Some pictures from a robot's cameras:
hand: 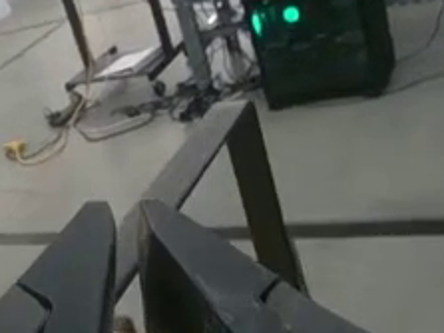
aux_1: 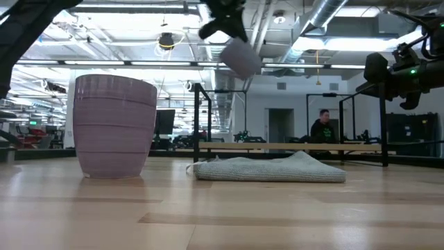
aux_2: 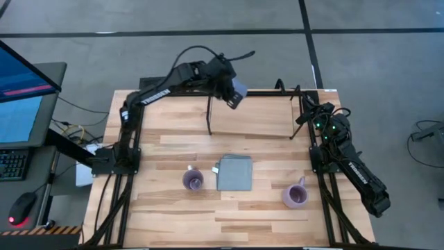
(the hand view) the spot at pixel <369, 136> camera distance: 2.34 m
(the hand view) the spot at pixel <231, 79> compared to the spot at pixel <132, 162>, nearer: the spot at pixel <132, 162>
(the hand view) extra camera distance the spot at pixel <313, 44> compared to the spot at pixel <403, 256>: 0.88 m
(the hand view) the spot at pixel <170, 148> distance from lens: 2.62 m
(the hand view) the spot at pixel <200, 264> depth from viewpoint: 0.08 m
